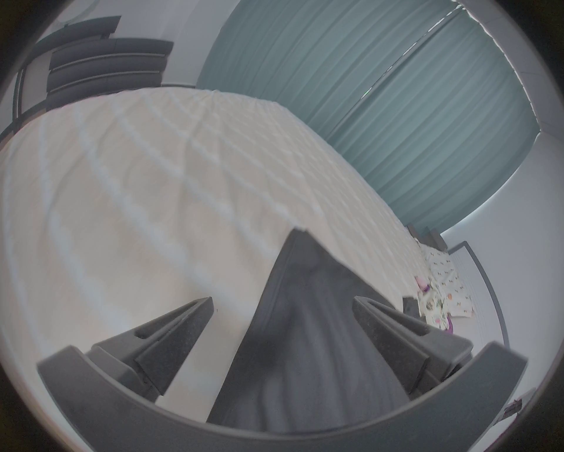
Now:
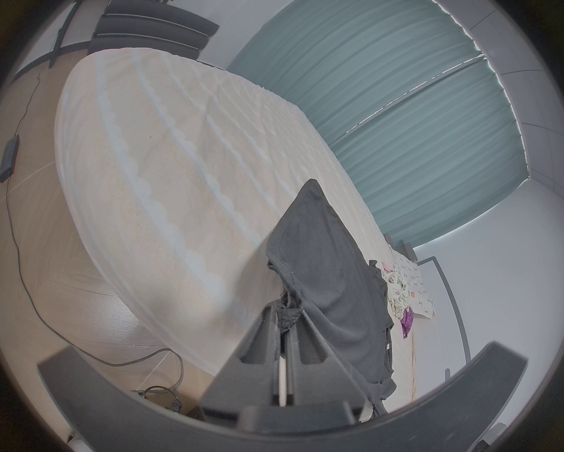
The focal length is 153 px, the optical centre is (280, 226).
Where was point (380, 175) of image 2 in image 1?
[392, 159]
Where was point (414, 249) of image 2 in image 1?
[442, 235]
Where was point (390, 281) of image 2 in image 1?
[429, 307]
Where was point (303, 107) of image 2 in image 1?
[287, 102]
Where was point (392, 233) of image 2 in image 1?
[416, 222]
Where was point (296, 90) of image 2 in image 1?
[274, 84]
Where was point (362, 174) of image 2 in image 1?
[370, 162]
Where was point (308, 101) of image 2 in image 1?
[291, 93]
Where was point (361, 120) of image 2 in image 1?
[356, 100]
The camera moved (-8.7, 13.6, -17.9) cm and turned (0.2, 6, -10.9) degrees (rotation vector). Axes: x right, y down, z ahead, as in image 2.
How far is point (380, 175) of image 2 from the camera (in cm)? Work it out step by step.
In image 1: (392, 159)
Lens distortion: too large to triangulate
Depth by eye ≈ 141.5 cm
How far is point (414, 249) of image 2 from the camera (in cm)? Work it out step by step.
In image 1: (442, 235)
Lens distortion: too large to triangulate
Depth by eye ≈ 159.0 cm
